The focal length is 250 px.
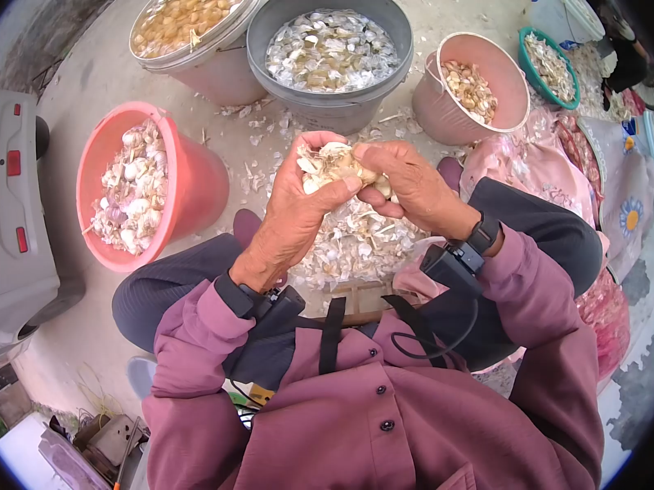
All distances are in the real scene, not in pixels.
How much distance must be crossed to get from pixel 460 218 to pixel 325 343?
27.5 cm

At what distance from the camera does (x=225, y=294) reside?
231 mm

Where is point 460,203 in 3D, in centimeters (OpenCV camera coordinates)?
(12.2, -3.7, 20.5)

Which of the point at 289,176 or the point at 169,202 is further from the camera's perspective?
the point at 169,202

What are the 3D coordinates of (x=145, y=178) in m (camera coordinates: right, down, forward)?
(-0.370, -0.133, 0.405)

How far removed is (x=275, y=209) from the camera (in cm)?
21.8

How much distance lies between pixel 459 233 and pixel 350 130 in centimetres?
49.5

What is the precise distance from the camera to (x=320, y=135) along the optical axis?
22.5 centimetres

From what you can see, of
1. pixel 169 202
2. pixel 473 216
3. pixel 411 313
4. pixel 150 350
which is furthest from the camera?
pixel 411 313

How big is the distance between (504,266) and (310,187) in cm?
19.9

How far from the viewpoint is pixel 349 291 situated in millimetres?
682

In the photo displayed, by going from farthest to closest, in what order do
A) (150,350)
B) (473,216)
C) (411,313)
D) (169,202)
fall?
(411,313) > (169,202) > (150,350) > (473,216)

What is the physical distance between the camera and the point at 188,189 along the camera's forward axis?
16.95 inches

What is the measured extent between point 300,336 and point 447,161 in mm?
581

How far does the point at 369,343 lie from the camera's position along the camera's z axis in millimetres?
343

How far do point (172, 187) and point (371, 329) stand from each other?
0.394 meters

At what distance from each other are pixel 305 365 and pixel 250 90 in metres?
0.648

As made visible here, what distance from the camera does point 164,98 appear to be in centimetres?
61.2

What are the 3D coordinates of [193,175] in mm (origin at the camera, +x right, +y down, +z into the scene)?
(-272, -141, 448)

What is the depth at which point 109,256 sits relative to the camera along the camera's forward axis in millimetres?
400

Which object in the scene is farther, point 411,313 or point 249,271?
point 411,313

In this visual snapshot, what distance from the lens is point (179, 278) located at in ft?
1.005
